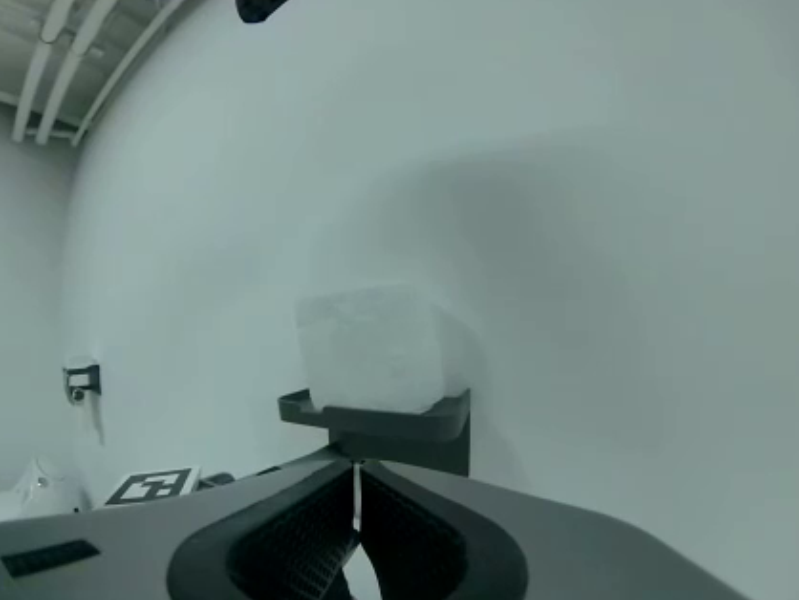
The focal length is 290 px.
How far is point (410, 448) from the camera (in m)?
0.282
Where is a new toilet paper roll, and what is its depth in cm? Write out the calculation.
Pixel: (367, 346)
Endpoints: (364, 290), (386, 412)
Size in pixels = √((386 − 364)² + (412 − 290)²) = 124 px
Actual size ≈ 9.6 cm
Depth = focal length × actual size ÷ size in pixels = 290 × 9.6 ÷ 124 = 22.5 cm
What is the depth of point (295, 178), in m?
0.373
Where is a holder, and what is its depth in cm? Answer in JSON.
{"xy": [387, 423], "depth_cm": 20.9}
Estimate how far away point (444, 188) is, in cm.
28.2
